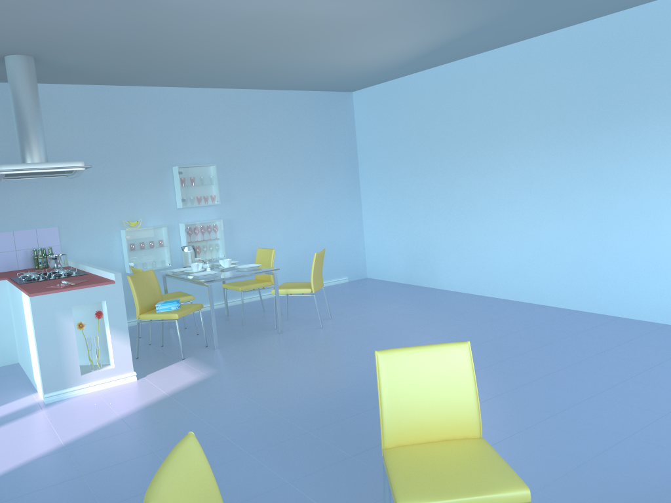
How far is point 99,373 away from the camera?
412 cm

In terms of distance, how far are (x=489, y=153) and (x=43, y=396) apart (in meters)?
4.46

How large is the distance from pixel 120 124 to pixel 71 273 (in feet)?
6.38

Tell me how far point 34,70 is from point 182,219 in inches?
88.2

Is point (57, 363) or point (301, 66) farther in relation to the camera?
point (301, 66)

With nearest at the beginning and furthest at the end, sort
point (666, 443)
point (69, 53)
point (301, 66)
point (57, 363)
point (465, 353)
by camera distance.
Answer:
1. point (465, 353)
2. point (666, 443)
3. point (57, 363)
4. point (69, 53)
5. point (301, 66)

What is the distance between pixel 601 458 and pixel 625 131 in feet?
10.1

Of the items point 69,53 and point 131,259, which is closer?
point 69,53

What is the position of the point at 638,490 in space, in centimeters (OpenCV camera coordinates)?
(119, 94, 229)

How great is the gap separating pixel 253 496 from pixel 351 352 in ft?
6.87

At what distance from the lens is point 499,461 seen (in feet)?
6.06

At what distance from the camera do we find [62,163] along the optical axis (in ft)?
14.5

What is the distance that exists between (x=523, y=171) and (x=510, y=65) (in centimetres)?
105

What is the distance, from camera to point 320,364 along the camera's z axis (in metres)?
4.27

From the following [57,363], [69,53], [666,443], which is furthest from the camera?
[69,53]

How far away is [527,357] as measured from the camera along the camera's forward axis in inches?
158

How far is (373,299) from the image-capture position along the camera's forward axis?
6460 millimetres

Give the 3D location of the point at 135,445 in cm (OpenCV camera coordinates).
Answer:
(-107, 104, 313)

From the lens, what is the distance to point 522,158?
550 cm

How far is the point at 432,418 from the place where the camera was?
204 centimetres

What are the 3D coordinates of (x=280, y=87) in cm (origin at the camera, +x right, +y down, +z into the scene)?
(-65, -195, 690)

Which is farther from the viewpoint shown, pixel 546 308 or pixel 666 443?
pixel 546 308

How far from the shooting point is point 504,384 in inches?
140
